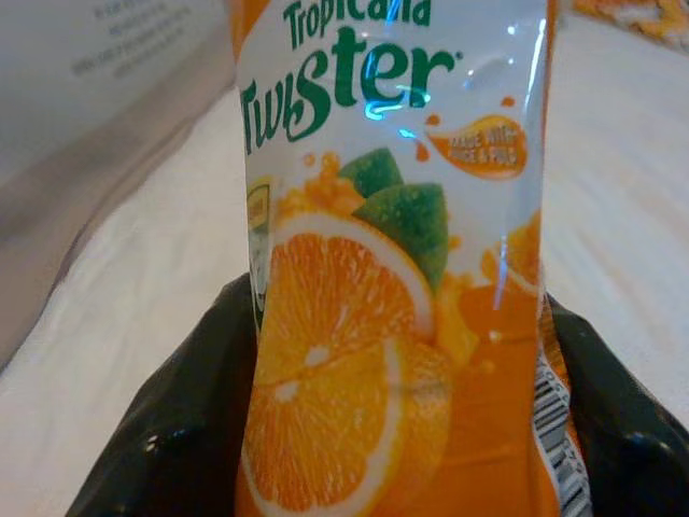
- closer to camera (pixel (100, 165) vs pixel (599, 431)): pixel (599, 431)
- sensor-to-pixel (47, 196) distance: 379 mm
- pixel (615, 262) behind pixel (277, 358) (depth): 248 mm
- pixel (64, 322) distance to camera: 288 mm
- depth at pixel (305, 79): 65 mm
